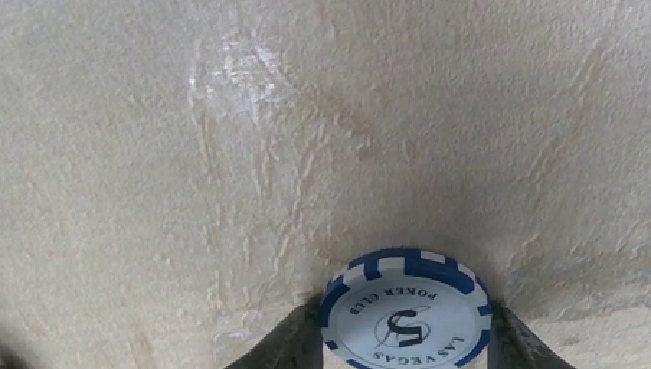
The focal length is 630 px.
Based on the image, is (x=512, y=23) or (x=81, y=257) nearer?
(x=512, y=23)

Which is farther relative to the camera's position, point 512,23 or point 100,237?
point 100,237

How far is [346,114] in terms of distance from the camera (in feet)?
0.384

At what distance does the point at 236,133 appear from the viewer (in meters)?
0.123

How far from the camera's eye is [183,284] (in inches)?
5.92

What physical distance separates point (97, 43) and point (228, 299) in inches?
2.56

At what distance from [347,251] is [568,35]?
0.212ft

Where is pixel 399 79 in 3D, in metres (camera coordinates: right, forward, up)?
(0.013, 0.111, 0.018)

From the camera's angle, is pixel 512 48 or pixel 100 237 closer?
pixel 512 48

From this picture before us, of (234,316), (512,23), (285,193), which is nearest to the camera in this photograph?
(512,23)

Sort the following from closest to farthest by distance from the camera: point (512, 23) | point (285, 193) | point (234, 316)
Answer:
1. point (512, 23)
2. point (285, 193)
3. point (234, 316)

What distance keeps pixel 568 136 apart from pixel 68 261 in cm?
11.3

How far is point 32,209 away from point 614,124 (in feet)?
0.393

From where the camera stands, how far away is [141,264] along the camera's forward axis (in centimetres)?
14.8

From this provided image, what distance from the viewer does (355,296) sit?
0.137 m

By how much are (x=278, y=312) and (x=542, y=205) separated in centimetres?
6.8

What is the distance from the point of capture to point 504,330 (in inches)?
4.62

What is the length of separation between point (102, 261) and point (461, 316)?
8.2 centimetres

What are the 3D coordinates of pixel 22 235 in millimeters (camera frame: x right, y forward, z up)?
(-66, 147, -11)

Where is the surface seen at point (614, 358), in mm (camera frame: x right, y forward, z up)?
(74, 150, -44)

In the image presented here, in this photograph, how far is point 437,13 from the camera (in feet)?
0.338

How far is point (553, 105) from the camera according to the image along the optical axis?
0.110 meters

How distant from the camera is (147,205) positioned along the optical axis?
13.7 centimetres
